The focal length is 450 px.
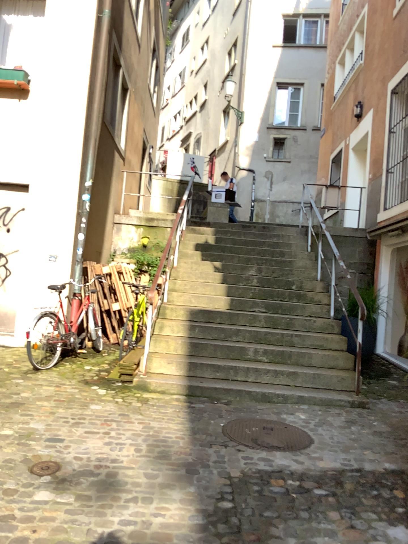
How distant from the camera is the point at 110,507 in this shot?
235 cm

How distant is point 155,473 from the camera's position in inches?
109

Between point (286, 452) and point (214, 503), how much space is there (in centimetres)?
94

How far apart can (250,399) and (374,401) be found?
135 cm

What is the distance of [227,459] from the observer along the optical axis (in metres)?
3.07

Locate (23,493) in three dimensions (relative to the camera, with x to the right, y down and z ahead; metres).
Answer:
(-0.98, 1.21, 2.44)

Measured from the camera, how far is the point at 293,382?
4805 mm

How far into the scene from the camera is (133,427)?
3.49 m

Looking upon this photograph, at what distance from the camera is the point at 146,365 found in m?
4.80

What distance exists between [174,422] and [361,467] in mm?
1450

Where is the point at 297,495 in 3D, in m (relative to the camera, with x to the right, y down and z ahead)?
(0.54, 1.31, 2.62)

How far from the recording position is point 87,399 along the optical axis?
403 cm

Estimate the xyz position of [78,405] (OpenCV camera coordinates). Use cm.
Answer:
(-108, 116, 385)

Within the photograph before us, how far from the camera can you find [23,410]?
3650mm

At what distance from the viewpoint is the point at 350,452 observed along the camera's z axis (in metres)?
3.29
